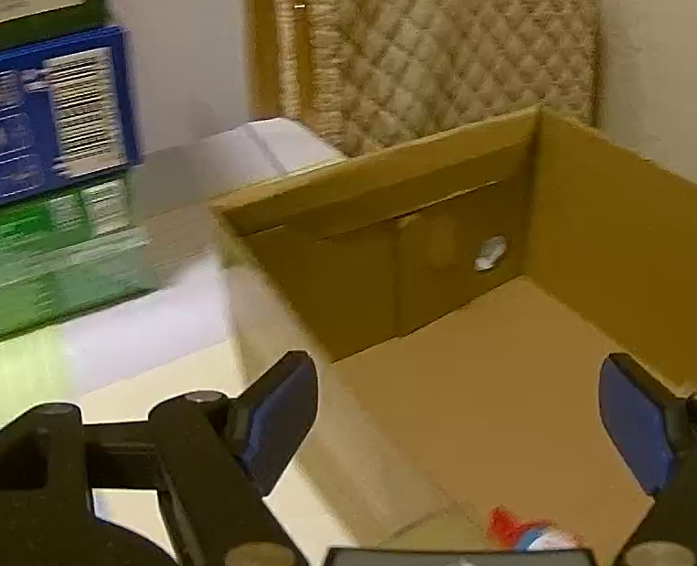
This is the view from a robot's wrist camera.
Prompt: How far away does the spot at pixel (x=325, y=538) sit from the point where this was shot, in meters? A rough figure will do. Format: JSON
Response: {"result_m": 0.32}

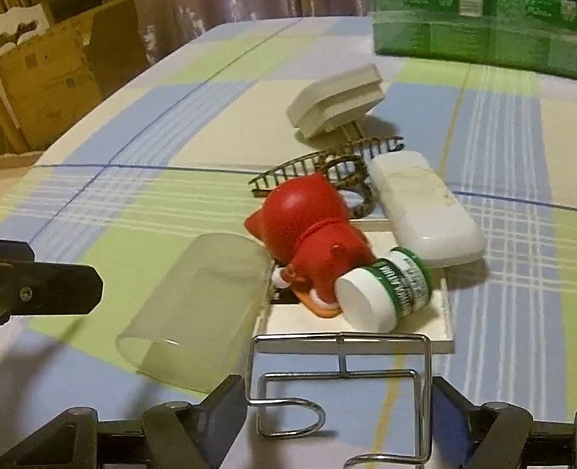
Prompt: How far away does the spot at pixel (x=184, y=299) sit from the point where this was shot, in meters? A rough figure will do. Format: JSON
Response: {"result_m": 0.21}

